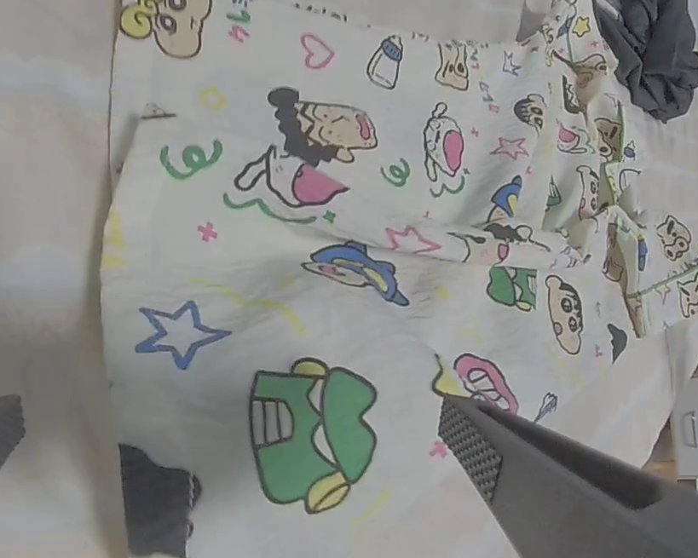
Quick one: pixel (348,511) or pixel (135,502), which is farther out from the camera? Pixel (348,511).
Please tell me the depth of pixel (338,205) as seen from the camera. 7.0 inches.
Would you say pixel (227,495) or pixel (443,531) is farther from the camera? Pixel (443,531).
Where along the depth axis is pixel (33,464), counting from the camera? 4.5 inches.
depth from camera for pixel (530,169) 12.2 inches.
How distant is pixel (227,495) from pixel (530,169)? 11.4 inches.
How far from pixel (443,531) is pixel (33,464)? 7.2 inches.
